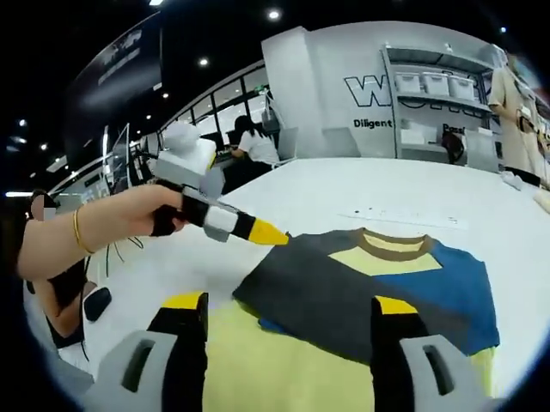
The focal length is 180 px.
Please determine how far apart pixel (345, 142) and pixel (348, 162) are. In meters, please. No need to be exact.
1.19
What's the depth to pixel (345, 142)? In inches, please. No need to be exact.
70
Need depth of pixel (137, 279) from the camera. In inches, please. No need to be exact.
11
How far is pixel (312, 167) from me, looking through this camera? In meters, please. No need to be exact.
0.79
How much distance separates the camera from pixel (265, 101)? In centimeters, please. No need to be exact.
215
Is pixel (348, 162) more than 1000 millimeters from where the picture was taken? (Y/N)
N
